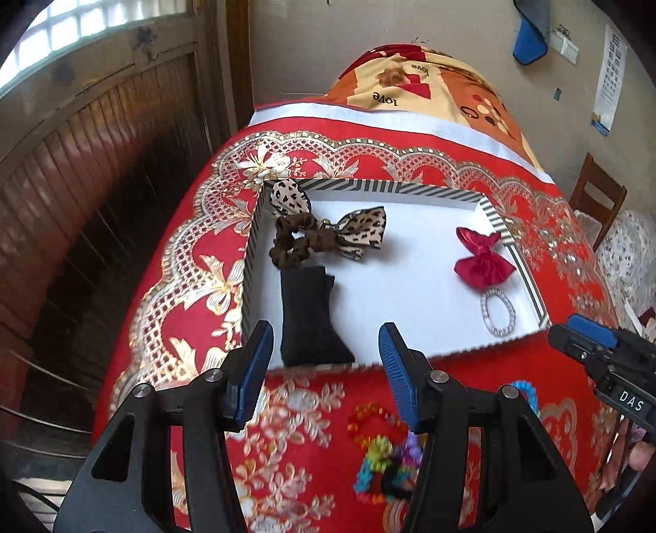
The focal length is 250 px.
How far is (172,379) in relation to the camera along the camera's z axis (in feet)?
0.62

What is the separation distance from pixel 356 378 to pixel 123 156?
0.46m

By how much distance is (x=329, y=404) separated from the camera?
0.625 ft

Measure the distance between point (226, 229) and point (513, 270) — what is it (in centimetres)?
35.1

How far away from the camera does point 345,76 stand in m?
0.49

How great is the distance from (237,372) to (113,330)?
398 millimetres

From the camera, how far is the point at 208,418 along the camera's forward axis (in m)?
0.06

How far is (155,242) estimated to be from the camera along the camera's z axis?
1.380 feet

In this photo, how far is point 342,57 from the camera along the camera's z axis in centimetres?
52.8

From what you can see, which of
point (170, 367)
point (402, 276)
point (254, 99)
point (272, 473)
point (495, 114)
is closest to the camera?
point (272, 473)

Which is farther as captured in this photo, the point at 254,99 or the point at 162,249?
the point at 254,99

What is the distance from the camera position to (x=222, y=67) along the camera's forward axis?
46.4 cm

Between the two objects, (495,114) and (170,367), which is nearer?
(170,367)

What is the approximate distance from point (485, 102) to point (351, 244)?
0.59 metres

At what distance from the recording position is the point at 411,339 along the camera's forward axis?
22.5cm

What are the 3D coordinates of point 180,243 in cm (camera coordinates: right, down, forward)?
(-18.0, -3.1, 27.8)

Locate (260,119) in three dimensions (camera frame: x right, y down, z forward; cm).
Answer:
(-12.1, -28.4, 40.9)

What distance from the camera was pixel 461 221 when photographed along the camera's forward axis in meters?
0.33

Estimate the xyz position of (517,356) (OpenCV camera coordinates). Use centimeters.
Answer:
(22.0, 10.1, 21.4)

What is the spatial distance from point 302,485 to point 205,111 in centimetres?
71.9

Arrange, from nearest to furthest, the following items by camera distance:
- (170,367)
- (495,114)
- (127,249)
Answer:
(170,367) → (127,249) → (495,114)

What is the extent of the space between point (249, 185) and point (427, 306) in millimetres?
291
